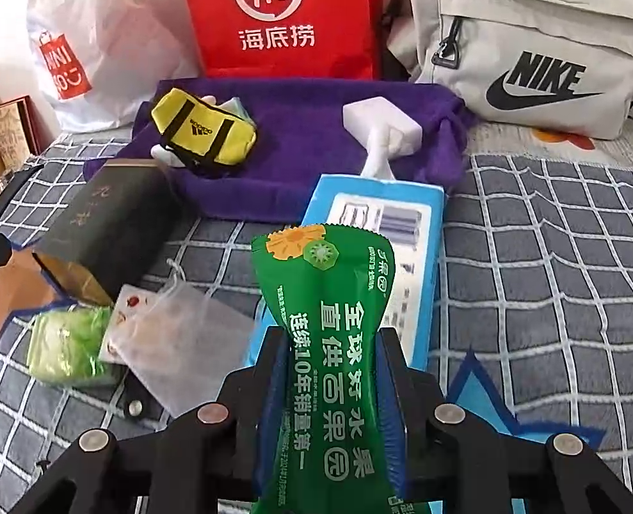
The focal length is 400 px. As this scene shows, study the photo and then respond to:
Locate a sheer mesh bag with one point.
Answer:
[176,348]

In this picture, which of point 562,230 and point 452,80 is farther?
point 452,80

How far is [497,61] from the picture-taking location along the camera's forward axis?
36.0 centimetres

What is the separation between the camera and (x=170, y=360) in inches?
9.59

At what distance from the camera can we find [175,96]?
36.3 centimetres

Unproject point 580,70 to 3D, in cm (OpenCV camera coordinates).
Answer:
(29.5, -20.7, 33.2)

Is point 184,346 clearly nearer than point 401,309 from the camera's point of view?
No

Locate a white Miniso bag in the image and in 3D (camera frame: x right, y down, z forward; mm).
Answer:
(80, 15), at (-285, -281, 342)

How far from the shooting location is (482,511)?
0.169ft

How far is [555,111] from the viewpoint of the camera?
37.4 centimetres

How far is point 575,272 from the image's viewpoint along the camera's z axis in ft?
0.854

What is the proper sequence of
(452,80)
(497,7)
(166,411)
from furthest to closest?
(452,80)
(497,7)
(166,411)

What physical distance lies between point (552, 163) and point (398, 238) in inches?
9.78

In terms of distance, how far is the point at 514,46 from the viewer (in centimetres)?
34.4

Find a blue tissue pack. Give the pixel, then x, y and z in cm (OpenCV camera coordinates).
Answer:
(424,273), at (6.0, 0.9, 21.5)

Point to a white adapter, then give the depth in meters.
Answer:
(381,124), 0.352 meters

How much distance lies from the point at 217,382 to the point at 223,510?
85mm

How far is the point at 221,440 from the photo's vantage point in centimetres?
7.4

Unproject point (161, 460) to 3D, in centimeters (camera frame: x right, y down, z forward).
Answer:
(-3.0, 3.9, 6.4)

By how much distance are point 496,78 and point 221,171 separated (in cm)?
31.2

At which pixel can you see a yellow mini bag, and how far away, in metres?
[205, 130], 0.379 metres

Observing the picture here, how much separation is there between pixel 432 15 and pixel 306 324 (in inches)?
16.12

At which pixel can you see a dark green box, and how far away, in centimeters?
(112, 220), 27.1 centimeters
